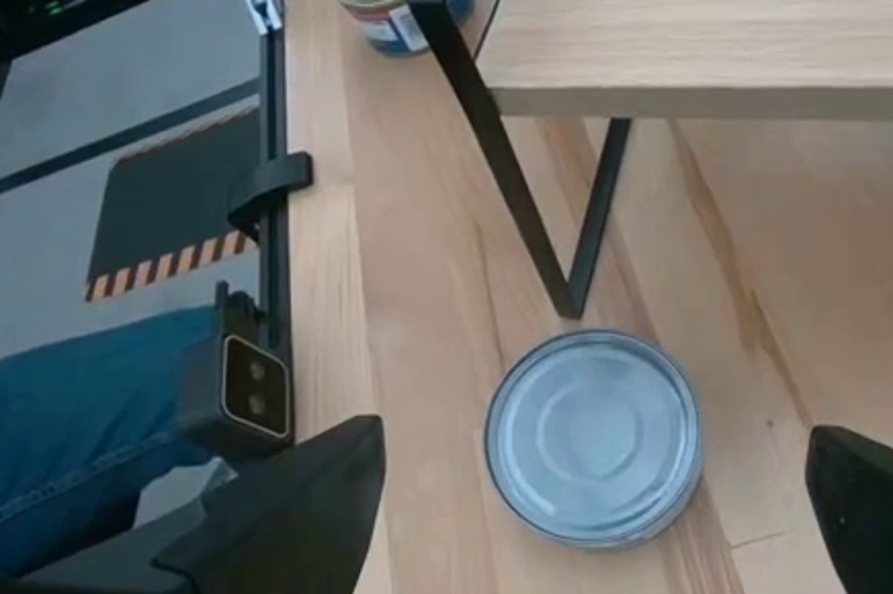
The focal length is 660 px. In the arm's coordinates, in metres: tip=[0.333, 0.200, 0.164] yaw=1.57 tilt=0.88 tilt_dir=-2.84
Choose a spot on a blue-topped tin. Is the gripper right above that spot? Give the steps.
Blue-topped tin: at (594, 437)
Going straight down, the gripper lands at: (717, 568)
Error right in the picture ~ -0.037 m
Error up in the picture ~ 0.045 m
Picture right, in the arm's axes = (cos(yaw), sin(yaw)) = (cos(1.57), sin(1.57)) = (0.001, 1.000)
Picture up, in the arm's axes = (-sin(yaw), cos(yaw)) = (-1.000, 0.001)
Move = error right * picture right + error up * picture up = -0.037 * (0.001, 1.000) + 0.045 * (-1.000, 0.001) = (-0.045, -0.037) m
New position = tip + move = (0.333, 0.200) + (-0.045, -0.037) = (0.288, 0.163) m
Distance to move = sqrt((-0.045)**2 + (-0.037)**2) = 0.058 m
Lined up (within 0.02 m)? 0.058 >= 0.02, so no
